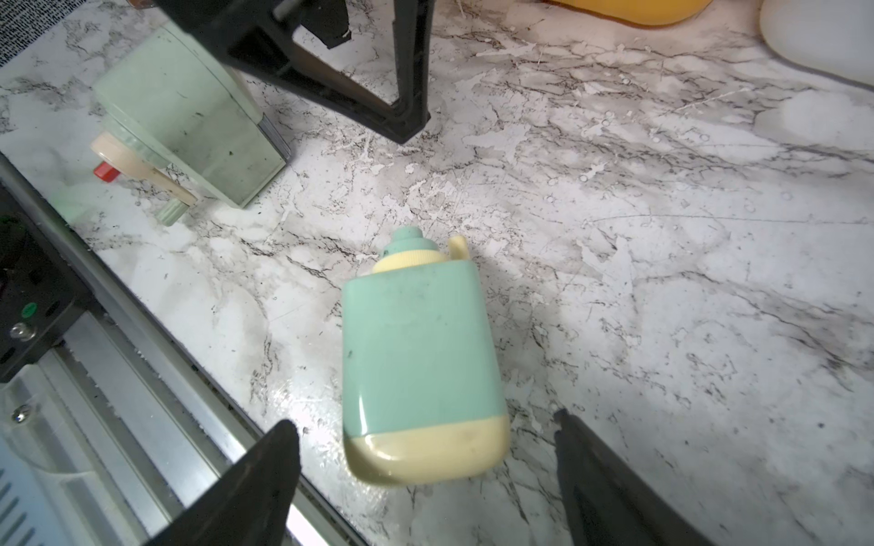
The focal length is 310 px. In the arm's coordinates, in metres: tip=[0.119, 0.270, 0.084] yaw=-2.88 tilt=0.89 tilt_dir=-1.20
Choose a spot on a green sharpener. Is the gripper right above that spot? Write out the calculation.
Green sharpener: at (420, 359)
Going straight down, the gripper lands at: (427, 439)
Offset right in the image ≈ -0.002 m
Offset up in the image ≈ 0.022 m
Image right, in the arm's axes = (cos(yaw), sin(yaw)) = (cos(-2.88), sin(-2.88)) = (-0.966, -0.259)
Image up, in the arm's axes = (-sin(yaw), cos(yaw)) = (0.259, -0.966)
Move = offset right * image right + offset up * image up = -0.002 * (-0.966, -0.259) + 0.022 * (0.259, -0.966) = (0.008, -0.021) m
Goal = tip + move = (0.119, 0.270) + (0.008, -0.021) = (0.127, 0.249) m
Distance to move = sqrt(0.008^2 + (-0.021)^2) = 0.022 m
Lined up (within 0.02 m)? 0.022 >= 0.02, so no
